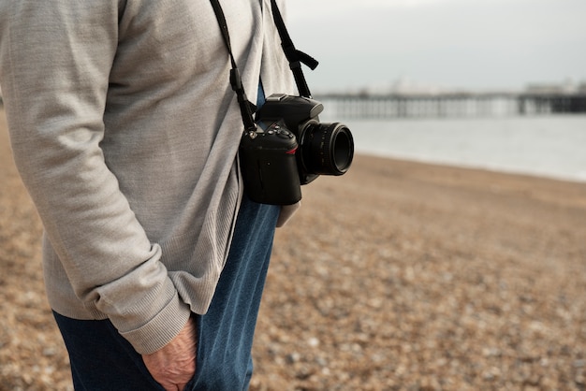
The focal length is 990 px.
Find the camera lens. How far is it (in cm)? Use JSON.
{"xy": [327, 149], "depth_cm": 104.5}
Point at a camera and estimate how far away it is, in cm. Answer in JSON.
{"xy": [291, 150], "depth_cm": 101.0}
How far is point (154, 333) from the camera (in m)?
0.97
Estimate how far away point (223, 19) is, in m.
0.99
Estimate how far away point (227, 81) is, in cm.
101.4
